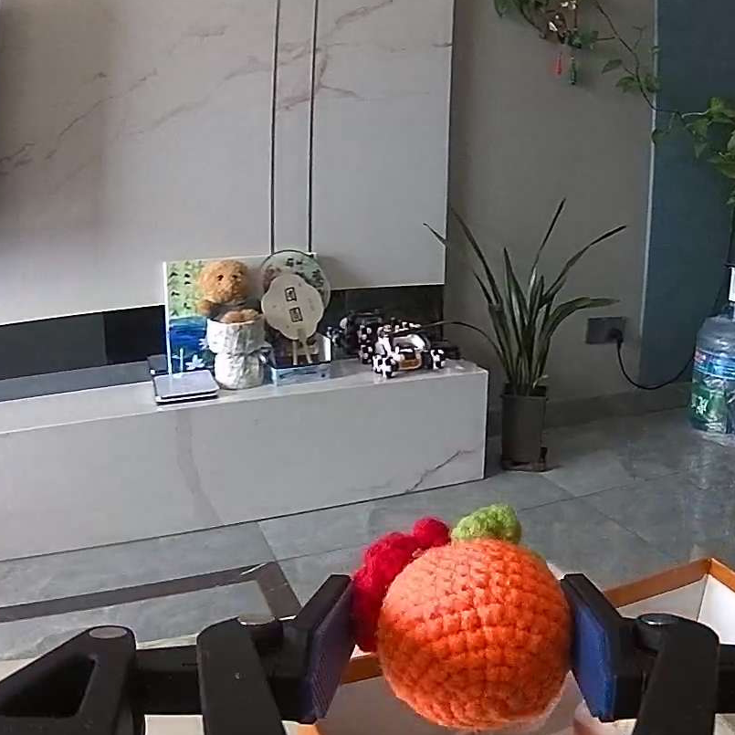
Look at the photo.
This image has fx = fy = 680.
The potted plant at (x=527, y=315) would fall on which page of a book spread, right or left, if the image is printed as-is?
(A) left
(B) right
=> (B) right
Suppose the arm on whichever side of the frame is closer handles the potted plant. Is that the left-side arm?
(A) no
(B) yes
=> (A) no
